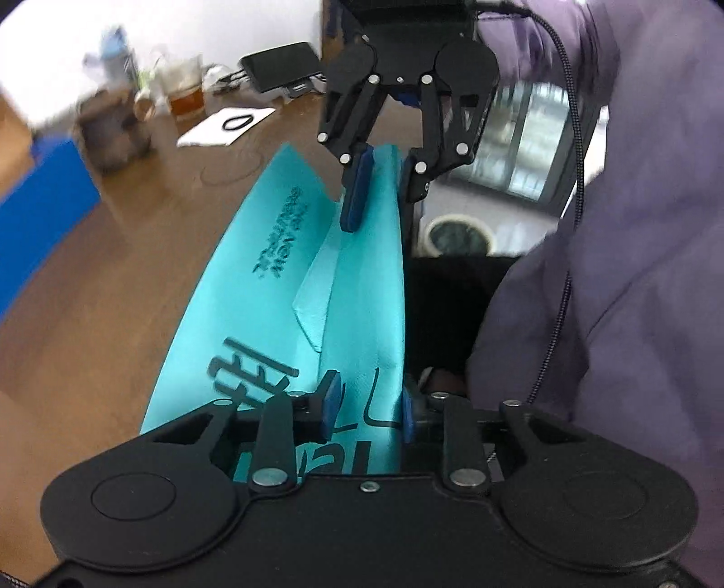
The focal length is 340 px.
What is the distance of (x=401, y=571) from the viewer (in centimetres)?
3.7

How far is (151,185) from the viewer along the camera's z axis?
32.2 cm

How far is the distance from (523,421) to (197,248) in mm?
268

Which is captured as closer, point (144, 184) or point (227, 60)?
point (144, 184)

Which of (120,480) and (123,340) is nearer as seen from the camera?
(120,480)

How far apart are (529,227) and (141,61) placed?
1.560 m

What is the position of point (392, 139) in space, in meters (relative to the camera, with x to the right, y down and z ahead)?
(0.036, -0.214, 0.415)

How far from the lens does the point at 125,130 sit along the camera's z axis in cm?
33.2

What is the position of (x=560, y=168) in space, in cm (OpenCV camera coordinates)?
(85.9, -57.5, 122.5)

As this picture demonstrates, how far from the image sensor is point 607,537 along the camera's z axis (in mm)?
34

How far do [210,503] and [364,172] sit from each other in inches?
6.88

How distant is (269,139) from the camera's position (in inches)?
15.17

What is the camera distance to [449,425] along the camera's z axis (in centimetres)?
8.3

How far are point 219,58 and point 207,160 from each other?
71.4 centimetres

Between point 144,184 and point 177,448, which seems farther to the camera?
point 144,184

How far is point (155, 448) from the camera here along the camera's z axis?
6.1 centimetres

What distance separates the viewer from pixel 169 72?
0.388 meters

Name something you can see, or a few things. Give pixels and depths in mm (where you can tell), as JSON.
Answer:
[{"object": "brown wooden table", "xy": [136, 253], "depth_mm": 253}, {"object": "teal shopping bag", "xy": [272, 290]}, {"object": "white sheet", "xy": [224, 127], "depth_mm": 411}]
